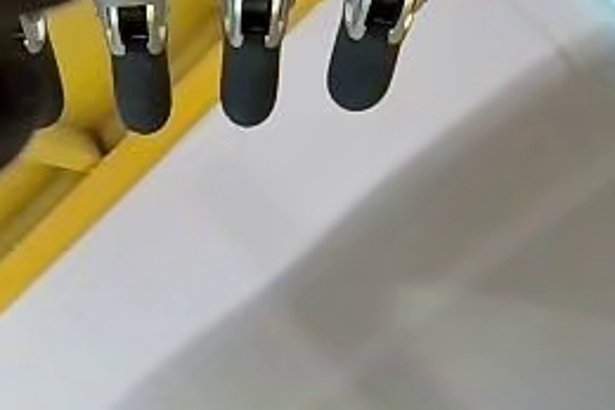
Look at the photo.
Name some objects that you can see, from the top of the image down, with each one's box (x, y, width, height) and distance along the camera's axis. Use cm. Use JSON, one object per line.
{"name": "black plastic part", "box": [326, 24, 76, 87], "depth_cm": 16.5}
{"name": "black plastic part", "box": [220, 36, 61, 92], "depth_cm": 18.3}
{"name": "black plastic part", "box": [111, 38, 62, 97], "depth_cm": 18.2}

